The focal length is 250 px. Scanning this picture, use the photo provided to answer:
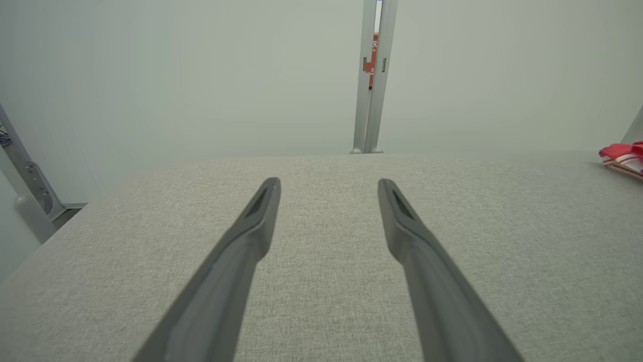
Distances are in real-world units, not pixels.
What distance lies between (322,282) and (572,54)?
38.12 inches

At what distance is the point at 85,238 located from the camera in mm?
270

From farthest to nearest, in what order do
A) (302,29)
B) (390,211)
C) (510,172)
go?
1. (302,29)
2. (510,172)
3. (390,211)

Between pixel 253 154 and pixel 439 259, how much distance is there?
733 mm

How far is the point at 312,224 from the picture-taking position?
27.6cm

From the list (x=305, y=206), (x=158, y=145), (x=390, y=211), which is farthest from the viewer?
(x=158, y=145)

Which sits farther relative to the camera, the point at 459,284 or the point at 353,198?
the point at 353,198

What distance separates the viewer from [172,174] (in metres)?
0.386

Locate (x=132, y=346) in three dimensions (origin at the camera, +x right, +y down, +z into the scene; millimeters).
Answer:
(-141, 130, 170)

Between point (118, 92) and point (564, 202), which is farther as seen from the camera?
point (118, 92)

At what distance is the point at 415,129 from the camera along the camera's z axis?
0.760m

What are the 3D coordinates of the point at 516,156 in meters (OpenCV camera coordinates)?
(0.361, -0.027, 0.451)

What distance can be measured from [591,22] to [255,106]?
968mm

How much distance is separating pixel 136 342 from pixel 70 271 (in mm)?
129

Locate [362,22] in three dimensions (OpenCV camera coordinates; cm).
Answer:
(9.8, -36.8, 60.3)

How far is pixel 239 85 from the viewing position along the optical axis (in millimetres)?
653

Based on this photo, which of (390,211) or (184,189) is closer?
(390,211)

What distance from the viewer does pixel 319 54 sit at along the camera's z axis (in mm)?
631

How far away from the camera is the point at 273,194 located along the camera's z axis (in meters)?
0.095

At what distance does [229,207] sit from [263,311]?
147mm

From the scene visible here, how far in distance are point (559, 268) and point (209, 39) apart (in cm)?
75.5

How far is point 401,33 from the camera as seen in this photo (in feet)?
2.041

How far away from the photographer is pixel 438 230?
26.7cm
